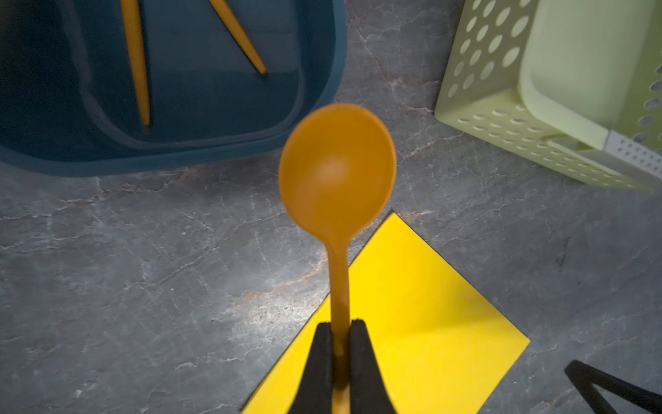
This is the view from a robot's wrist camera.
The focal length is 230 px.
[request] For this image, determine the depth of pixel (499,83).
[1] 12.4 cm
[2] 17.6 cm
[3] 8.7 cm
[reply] 1
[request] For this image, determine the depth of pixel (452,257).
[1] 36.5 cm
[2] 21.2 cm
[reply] 2
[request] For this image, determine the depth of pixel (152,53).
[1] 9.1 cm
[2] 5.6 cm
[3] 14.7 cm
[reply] 3
